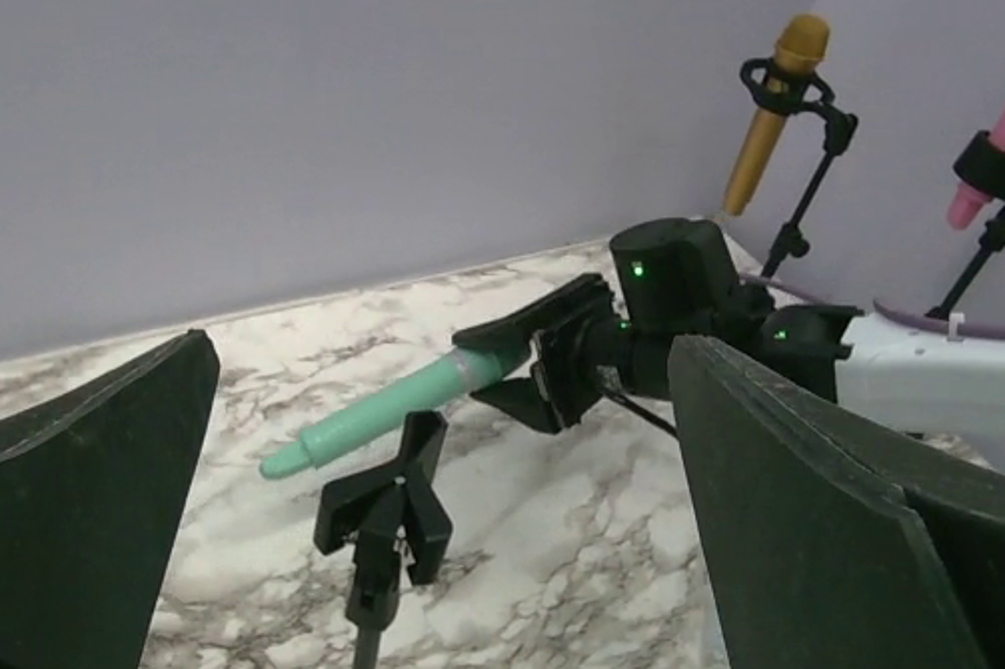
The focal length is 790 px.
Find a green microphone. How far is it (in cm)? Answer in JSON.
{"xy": [464, 370], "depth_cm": 63.0}
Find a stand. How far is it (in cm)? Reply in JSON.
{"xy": [384, 508], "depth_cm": 29.3}
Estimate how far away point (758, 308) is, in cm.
51.9
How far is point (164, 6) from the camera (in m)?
0.583
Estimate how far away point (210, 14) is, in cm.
60.3
